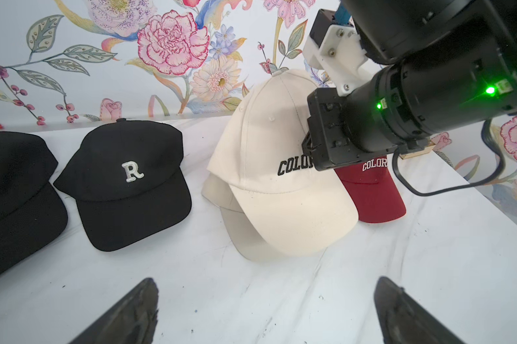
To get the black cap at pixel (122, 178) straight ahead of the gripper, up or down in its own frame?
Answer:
The gripper should go down.
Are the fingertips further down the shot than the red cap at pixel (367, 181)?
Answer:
Yes.
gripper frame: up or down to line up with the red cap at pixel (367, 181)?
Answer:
Move down.
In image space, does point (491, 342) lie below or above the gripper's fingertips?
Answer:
In the 2D image, point (491, 342) is below the gripper's fingertips.
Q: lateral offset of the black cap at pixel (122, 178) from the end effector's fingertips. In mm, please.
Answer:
Estimate: 238 millimeters to the left.
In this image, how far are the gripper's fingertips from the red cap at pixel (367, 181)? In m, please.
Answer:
Roughly 0.432 meters.
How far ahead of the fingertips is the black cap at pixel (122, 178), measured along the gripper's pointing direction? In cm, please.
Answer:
25.4 centimeters ahead.
